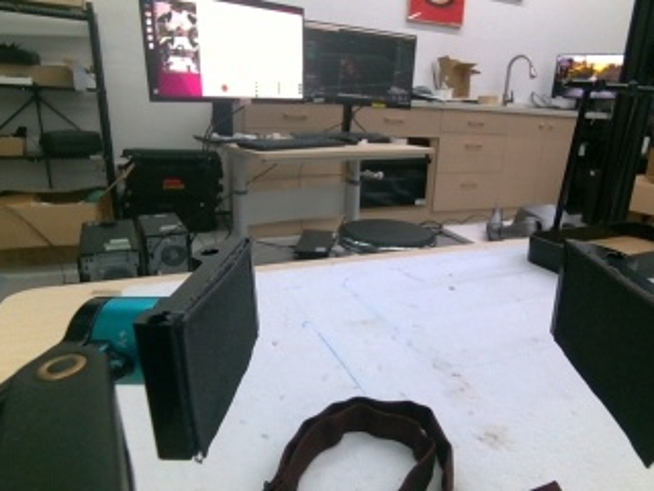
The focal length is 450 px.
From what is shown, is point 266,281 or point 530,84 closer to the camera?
point 266,281

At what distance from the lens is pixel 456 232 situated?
2.882 m

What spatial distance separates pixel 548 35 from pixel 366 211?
2108mm

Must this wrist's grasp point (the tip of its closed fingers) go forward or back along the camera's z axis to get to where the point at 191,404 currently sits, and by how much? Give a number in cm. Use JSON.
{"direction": "back", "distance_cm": 4.2}

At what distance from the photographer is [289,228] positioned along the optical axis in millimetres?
2764

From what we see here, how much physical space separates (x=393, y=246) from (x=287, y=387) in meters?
1.044

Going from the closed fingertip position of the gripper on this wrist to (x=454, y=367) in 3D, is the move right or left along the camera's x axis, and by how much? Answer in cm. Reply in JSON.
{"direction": "right", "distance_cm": 6.3}

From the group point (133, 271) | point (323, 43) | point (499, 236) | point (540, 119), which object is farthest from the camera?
point (540, 119)

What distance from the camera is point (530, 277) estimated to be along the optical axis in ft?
1.418

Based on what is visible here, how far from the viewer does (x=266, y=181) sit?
8.586 feet

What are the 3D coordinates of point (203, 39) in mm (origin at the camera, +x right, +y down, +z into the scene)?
(-414, -694, 1529)

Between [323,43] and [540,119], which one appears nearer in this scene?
[323,43]

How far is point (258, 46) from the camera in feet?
5.407

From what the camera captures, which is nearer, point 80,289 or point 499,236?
point 80,289

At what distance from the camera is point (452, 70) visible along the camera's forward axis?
314.8 cm

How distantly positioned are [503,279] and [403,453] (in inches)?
10.48

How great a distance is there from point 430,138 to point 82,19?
6.812 feet

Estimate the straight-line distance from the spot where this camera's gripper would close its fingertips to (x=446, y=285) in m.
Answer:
0.313

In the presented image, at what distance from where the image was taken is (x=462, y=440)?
0.710 feet

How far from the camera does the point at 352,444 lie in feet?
0.704

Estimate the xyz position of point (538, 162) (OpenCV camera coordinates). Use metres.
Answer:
(1.640, -0.642, 3.312)

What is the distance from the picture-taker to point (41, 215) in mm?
2198

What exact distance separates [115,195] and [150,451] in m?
2.639

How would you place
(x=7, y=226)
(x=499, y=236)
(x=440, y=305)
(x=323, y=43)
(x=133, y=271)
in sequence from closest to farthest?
1. (x=440, y=305)
2. (x=133, y=271)
3. (x=323, y=43)
4. (x=7, y=226)
5. (x=499, y=236)

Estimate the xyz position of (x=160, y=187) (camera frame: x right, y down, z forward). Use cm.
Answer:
(-96.1, -33.9, 265.7)

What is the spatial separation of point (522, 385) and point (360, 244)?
1.044 m

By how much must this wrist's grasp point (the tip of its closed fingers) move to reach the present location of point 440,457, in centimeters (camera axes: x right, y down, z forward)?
(3.3, 8.8, 8.4)
